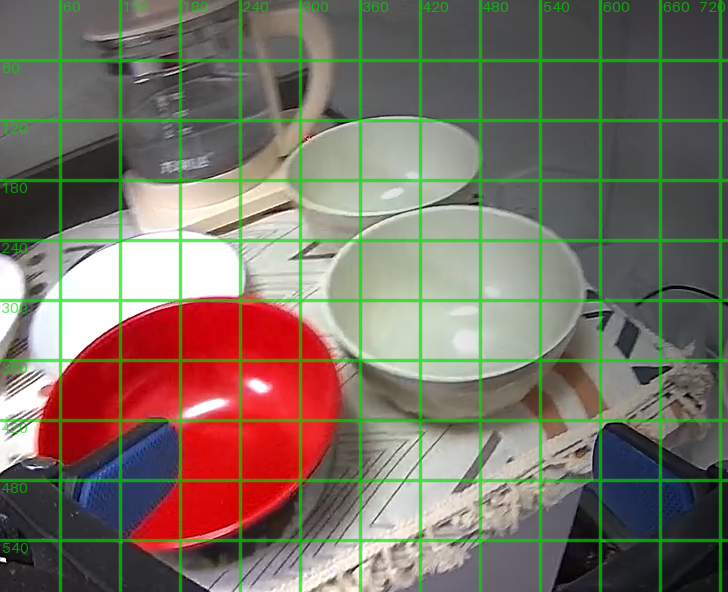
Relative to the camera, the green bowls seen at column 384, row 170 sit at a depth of 52.8 cm.
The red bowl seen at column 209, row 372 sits 37.1 cm from the camera.
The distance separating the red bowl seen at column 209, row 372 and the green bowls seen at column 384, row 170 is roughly 24.2 cm.
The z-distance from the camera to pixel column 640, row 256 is 108.9 cm.
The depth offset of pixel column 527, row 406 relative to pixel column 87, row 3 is -18.0 cm.
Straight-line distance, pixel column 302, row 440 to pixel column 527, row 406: 13.7 cm.
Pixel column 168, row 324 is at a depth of 36.2 cm.
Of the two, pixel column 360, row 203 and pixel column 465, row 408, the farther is pixel column 360, row 203.
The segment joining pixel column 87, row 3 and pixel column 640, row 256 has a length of 96.9 cm.
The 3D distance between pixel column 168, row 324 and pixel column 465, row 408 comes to 17.4 cm.
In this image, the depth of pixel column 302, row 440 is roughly 33.2 cm.
